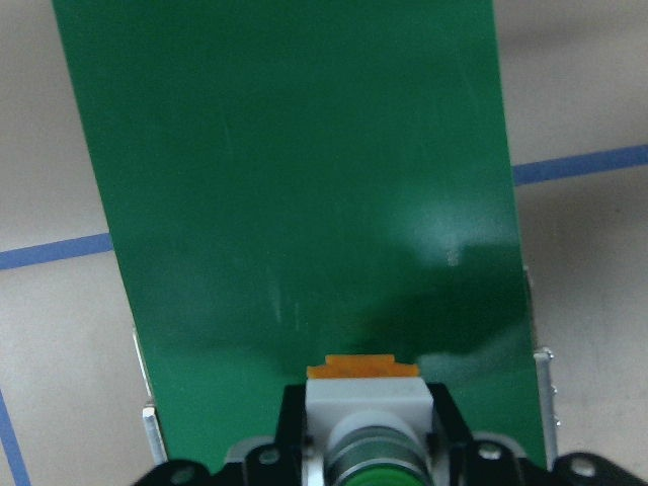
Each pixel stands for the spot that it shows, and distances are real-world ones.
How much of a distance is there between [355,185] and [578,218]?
13.6 cm

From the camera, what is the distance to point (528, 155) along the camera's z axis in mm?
232

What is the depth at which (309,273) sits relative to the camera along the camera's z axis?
17.3 centimetres

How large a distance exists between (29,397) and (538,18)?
342mm

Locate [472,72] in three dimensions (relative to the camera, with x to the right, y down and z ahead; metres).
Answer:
(0.047, -0.056, 0.156)

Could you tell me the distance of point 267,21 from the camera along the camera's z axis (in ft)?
0.521

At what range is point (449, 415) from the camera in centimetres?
13.3

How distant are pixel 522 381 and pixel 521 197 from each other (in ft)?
0.325

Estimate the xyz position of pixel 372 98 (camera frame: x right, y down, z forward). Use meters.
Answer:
(0.015, -0.049, 0.161)

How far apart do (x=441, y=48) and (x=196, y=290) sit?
0.401 ft

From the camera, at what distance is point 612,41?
22.1cm

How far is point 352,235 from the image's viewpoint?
0.170m

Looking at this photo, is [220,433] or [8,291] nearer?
[220,433]

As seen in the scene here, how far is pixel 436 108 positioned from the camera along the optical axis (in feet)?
0.522

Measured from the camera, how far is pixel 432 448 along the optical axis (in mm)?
136

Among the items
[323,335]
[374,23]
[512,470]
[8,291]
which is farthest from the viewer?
[8,291]

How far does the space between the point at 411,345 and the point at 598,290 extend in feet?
0.420

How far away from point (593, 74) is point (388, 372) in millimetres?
178

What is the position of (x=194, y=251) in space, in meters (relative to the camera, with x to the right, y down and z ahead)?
(-0.050, 0.004, 0.174)

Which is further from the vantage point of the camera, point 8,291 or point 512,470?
point 8,291

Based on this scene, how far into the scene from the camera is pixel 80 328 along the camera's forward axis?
10.38 inches

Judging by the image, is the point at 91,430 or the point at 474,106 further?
the point at 91,430

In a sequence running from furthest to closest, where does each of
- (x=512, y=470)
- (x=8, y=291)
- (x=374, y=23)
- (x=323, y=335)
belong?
1. (x=8, y=291)
2. (x=323, y=335)
3. (x=374, y=23)
4. (x=512, y=470)
